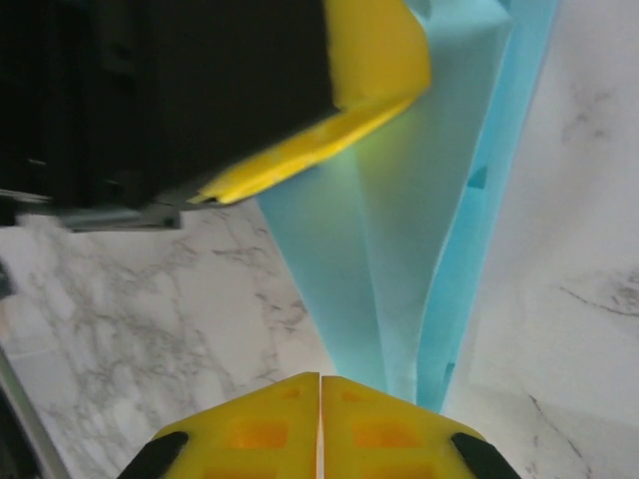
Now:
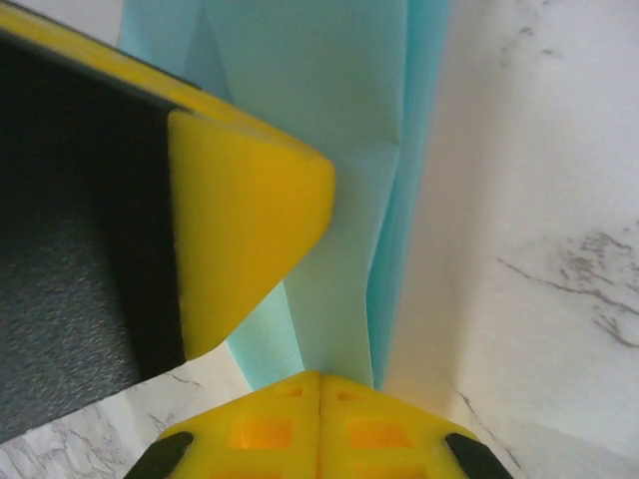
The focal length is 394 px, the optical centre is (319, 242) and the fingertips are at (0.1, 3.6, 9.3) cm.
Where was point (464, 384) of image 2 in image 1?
[532, 387]
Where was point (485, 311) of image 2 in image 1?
[549, 328]
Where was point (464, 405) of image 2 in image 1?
[532, 405]
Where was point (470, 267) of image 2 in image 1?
[537, 293]
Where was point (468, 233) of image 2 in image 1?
[536, 266]
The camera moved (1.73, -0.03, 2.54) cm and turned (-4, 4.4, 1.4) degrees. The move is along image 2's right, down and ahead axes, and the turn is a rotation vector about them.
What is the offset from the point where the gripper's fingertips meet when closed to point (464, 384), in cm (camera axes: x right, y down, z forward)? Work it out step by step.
Same point in image 1: (532, 387)
Lens distortion: small
Corrected for the turn = (532, 387) rotated by (4, -4.4, -1.4) degrees = (493, 347)
Parallax in y = 347 - 384 = -37 px
Pixels from centre = 347 - 242 = 105 px
Depth = (focal length * move down - pixels from centre * move ahead) / parallax = (394 * (-0.03) - 105 * 2.54) / (-37) = (-11.82 - 266.7) / (-37) = -278.52 / (-37) = 7.5 cm
Right of the camera = (x - centre x) * depth / focal length = (464 - 319) * 7.5 / 394 = 2.8 cm
Down from the camera = (y - centre y) * depth / focal length = (384 - 242) * 7.5 / 394 = 2.7 cm
From the fingertips = (right, down, depth) - fingertips = (2.8, 2.7, 7.5) - (0.1, 3.6, 9.3) = (2.7, -0.9, -1.8) cm
Between the fingers? maybe
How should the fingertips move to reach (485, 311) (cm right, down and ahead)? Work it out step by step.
Same point in image 1: (549, 328)
Lens distortion: small
Corrected for the turn = (549, 328) rotated by (4, -4.4, -1.4) degrees = (509, 292)
Parallax in x = 509 - 485 = 24 px
Pixels from centre = 509 - 319 = 190 px
Depth = (focal length * move right - pixels from centre * move ahead) / parallax = (394 * 1.73 - 190 * 2.54) / 24 = (681.62 - 482.6) / 24 = 199.02 / 24 = 8.3 cm
Right of the camera = (x - centre x) * depth / focal length = (485 - 319) * 8.3 / 394 = 3.5 cm
Down from the camera = (y - centre y) * depth / focal length = (311 - 242) * 8.3 / 394 = 1.5 cm
From the fingertips = (right, down, depth) - fingertips = (3.5, 1.5, 8.3) - (0.1, 3.6, 9.3) = (3.4, -2.1, -1.0) cm
Between the fingers? no
